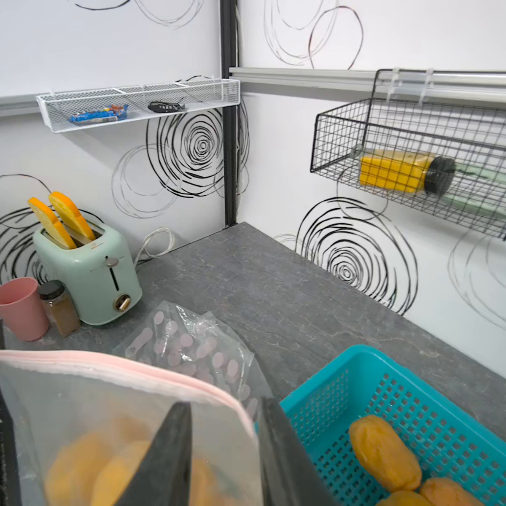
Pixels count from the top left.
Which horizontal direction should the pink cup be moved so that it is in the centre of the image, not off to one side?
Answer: right
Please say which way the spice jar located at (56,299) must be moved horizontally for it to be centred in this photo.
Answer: right
